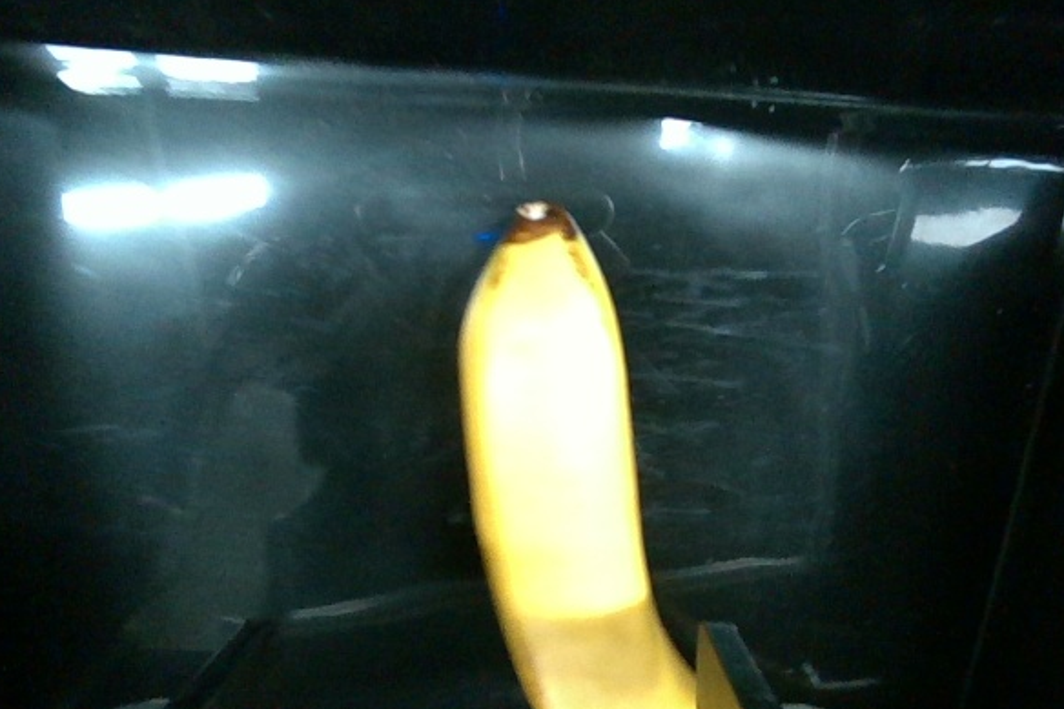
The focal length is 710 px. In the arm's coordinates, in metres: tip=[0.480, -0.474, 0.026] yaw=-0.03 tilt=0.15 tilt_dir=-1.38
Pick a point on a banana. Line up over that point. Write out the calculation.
Banana: pixel (554, 551)
Where the gripper would land: (493, 592)
Error right in the image ≈ 0.015 m
Error up in the image ≈ 0.031 m
Image right, in the arm's axes = (cos(yaw), sin(yaw)) = (cos(-0.03), sin(-0.03)) = (1.000, -0.030)
Image up, in the arm's axes = (-sin(yaw), cos(yaw)) = (0.030, 1.000)
Move = error right × image right + error up × image up = 0.015 × (1.000, -0.030) + 0.031 × (0.030, 1.000) = (0.016, 0.031) m
Target = tip + move = (0.480, -0.474) + (0.016, 0.031) = (0.496, -0.443) m
Distance to move = √(0.016² + 0.031²) = 0.035 m
Lined up before moving (within 0.02 m)? 0.035 ≥ 0.02, so no
